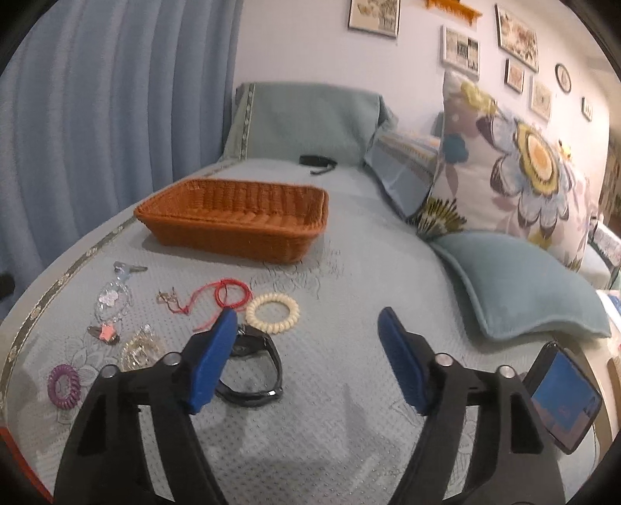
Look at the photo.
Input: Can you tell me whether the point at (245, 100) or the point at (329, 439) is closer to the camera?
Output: The point at (329, 439).
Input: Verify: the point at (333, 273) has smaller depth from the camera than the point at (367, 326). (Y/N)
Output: N.
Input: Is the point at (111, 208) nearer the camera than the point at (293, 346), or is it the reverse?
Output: The point at (293, 346).
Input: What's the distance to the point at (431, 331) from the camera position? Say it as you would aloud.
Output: Twenty-five centimetres.
